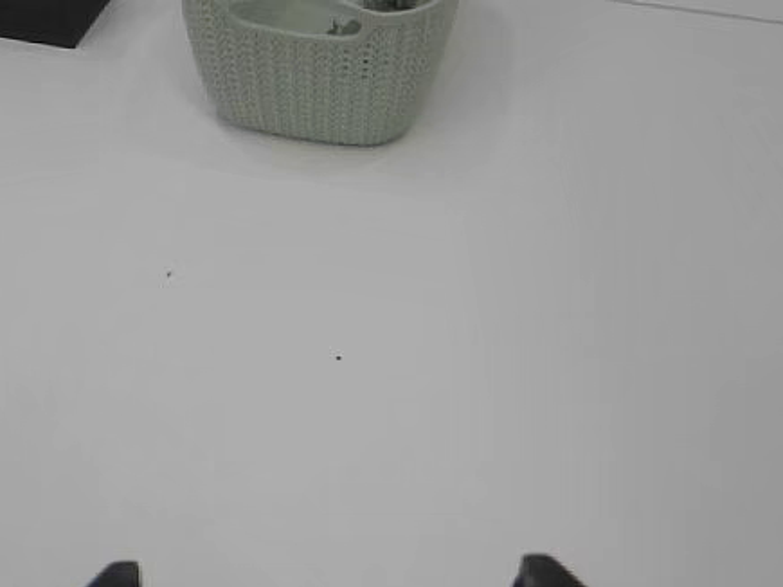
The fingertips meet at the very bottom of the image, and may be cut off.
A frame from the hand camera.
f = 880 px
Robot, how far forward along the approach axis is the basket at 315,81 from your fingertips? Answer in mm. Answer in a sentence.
The forward offset of the basket at 315,81 from the gripper's fingertips along the gripper's pointing direction is 409mm.
